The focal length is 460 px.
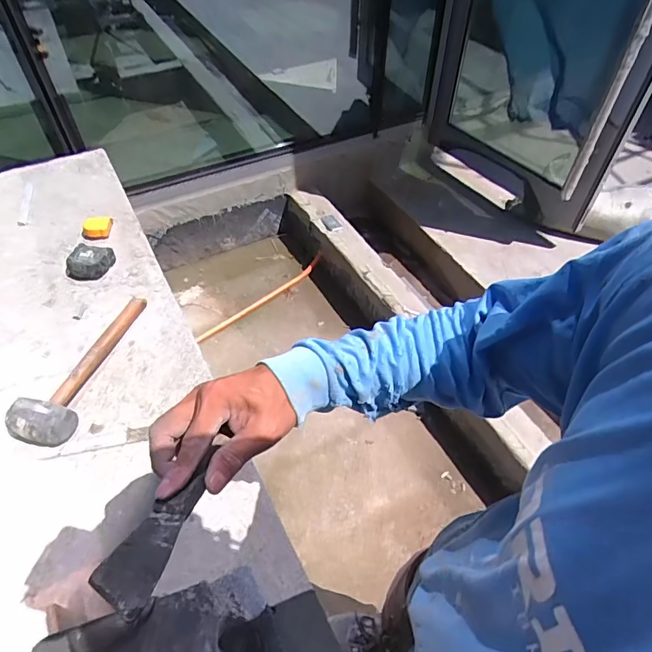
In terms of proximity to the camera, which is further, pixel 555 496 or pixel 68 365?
pixel 68 365

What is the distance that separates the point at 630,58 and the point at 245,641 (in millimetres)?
1823

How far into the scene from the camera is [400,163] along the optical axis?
2.44 metres

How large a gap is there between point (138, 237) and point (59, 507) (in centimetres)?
67.0

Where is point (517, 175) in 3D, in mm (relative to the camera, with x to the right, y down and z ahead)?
(888, -695, 2126)

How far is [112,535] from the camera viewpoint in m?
0.67

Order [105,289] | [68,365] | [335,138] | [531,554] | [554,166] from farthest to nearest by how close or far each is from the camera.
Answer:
[335,138] → [554,166] → [105,289] → [68,365] → [531,554]

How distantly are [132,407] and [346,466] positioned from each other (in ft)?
2.92

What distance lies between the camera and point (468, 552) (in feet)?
1.33

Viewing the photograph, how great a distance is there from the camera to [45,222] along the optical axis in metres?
1.21

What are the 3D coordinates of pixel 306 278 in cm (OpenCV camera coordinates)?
(-8.9, -22.0, 210.8)

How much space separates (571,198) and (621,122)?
0.32 metres

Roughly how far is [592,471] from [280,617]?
20.16 inches

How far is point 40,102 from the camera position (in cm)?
155.7

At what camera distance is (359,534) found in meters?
1.36

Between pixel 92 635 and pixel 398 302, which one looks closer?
pixel 92 635

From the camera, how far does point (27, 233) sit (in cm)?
117.5

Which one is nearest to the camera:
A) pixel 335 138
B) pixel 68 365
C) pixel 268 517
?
pixel 268 517

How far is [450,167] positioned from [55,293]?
2.13 m

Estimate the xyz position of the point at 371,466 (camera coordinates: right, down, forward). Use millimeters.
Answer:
(151, 470, 1538)

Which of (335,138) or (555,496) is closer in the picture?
(555,496)

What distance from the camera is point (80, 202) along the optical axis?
127.7 centimetres

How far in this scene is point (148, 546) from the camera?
0.991ft
